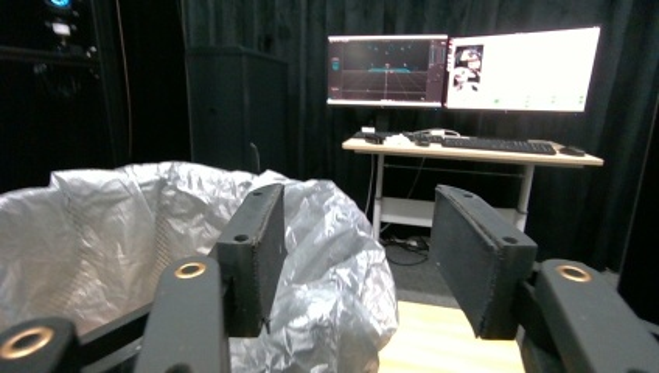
### Taking 3 m as the threshold, is pixel column 289, row 114 beyond it from the camera? True or false?
false

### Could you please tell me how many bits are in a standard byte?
Eight bits

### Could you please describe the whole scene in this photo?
A dark gripper with two jaws reaches over a light wooden surface, next to a container lined with silvery plastic. Behind it, a desk holds two lit screens, a keyboard and some cables. Dark curtains hang across the background.

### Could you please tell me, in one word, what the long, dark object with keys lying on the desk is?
Keyboard

### Which is the closer of the two, pixel column 507, row 89 or the bag at column 117, row 226?
bag at column 117, row 226

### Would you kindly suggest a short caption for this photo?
Gripper beside a lined bin

### Length of the straight line joining the white-framed desk at column 463, row 156 and the bag at column 117, row 226 (metres)?
1.34

